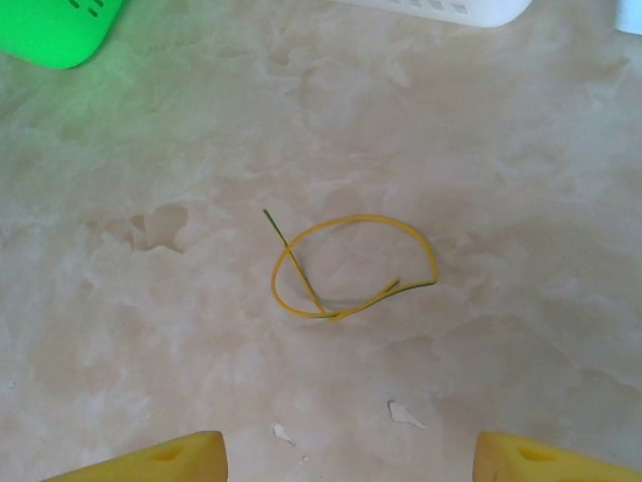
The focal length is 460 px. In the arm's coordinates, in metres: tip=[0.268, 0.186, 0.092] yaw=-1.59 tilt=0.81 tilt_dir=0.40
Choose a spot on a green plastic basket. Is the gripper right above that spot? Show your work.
Green plastic basket: pixel (54, 33)
Spot straight below the gripper: (438, 435)
Gap right in the picture ≈ -0.207 m
Gap up in the picture ≈ 0.225 m
Picture right, in the arm's axes = (cos(yaw), sin(yaw)) = (cos(-1.59), sin(-1.59)) = (-0.019, -1.000)
Picture up, in the arm's axes = (-sin(yaw), cos(yaw)) = (1.000, -0.019)
Move = gap right × picture right + gap up × picture up = -0.207 × (-0.019, -1.000) + 0.225 × (1.000, -0.019) = (0.229, 0.203) m
Target = tip + move = (0.268, 0.186) + (0.229, 0.203) = (0.497, 0.389) m
Distance to move = √(0.229² + 0.203²) = 0.306 m
Lined up (within 0.02 m)? 0.306 ≥ 0.02, so no
